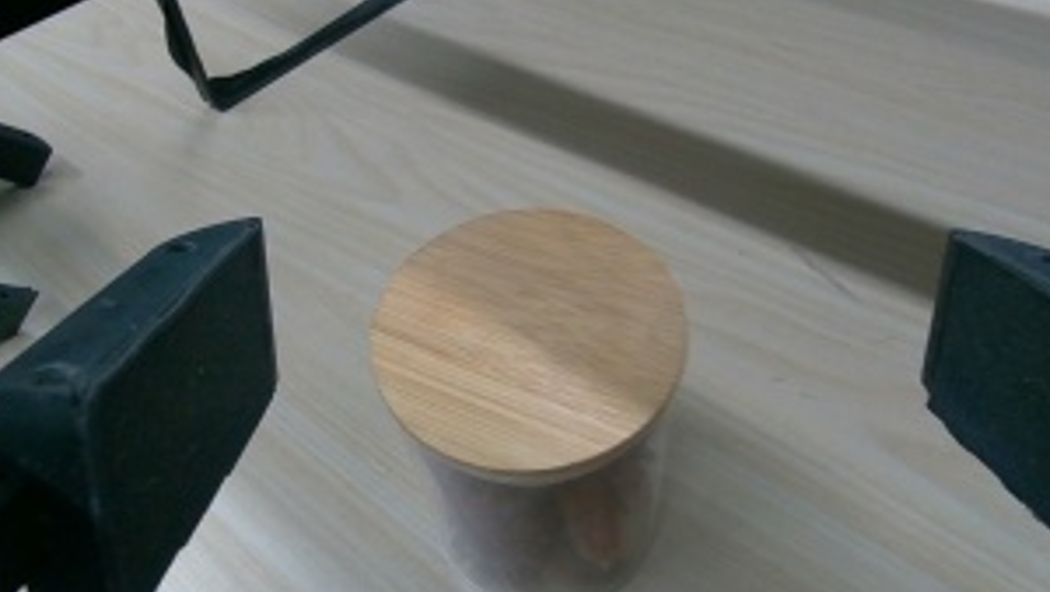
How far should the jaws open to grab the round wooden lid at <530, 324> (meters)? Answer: Best guess: 0.064 meters.
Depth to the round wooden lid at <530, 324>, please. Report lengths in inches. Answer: Around 6.3 inches.
